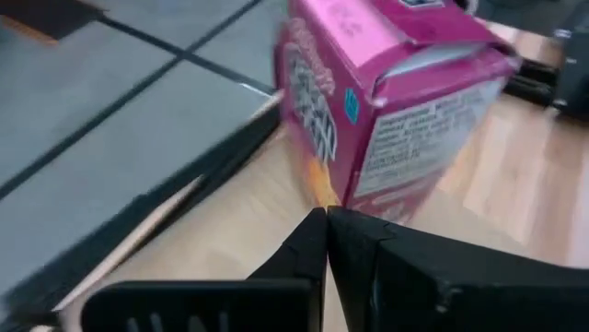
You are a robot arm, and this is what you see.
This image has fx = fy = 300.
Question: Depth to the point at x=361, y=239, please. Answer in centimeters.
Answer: 7 cm

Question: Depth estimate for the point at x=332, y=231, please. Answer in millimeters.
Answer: 88 mm

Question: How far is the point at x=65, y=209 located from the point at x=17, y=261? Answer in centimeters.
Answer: 24 cm

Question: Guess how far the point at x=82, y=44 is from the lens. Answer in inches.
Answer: 79 in

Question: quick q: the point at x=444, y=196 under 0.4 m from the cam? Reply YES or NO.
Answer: YES

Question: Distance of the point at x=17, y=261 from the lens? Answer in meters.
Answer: 1.15 m

